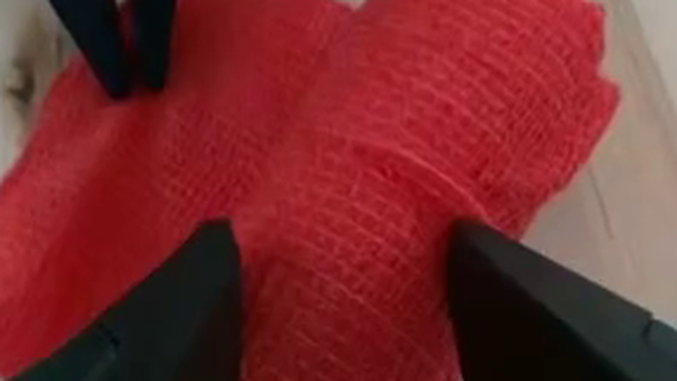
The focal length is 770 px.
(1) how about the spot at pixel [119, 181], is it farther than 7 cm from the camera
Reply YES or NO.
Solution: YES
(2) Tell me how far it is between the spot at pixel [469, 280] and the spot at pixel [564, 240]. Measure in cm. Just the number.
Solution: 5.5
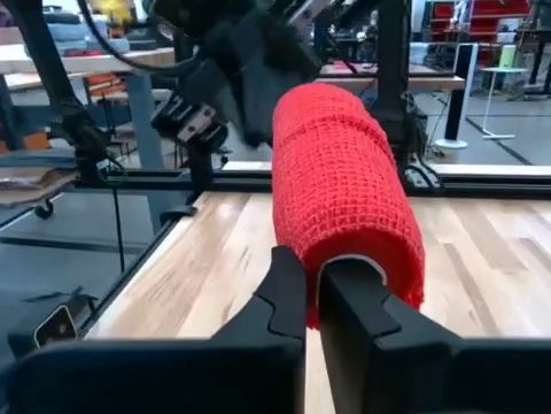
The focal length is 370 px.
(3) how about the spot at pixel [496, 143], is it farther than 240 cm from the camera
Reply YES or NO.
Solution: YES
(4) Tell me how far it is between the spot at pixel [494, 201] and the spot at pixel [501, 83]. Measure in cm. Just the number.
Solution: 496.4
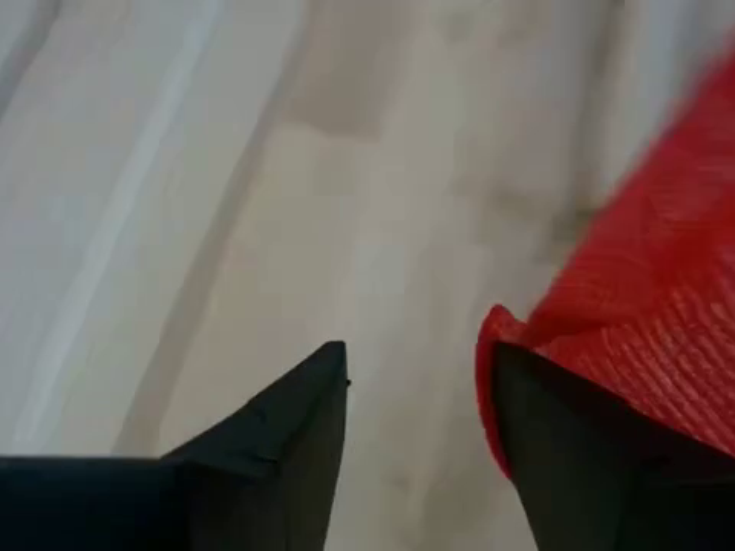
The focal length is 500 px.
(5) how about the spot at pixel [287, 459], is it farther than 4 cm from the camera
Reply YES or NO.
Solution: YES
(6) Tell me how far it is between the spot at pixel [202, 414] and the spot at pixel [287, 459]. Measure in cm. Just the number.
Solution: 13.1
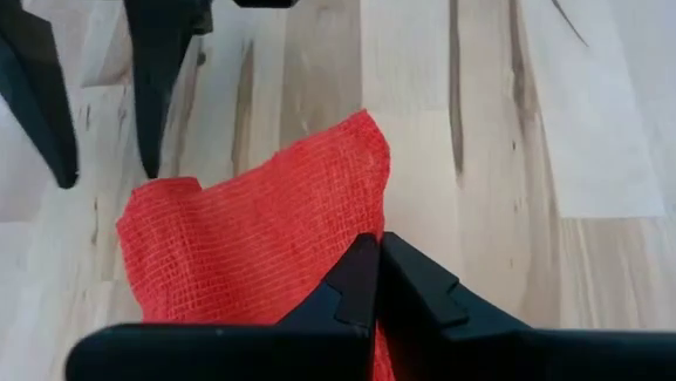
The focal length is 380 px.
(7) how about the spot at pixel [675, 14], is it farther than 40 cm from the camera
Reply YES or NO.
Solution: NO
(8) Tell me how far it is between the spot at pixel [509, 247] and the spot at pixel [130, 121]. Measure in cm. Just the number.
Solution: 21.7
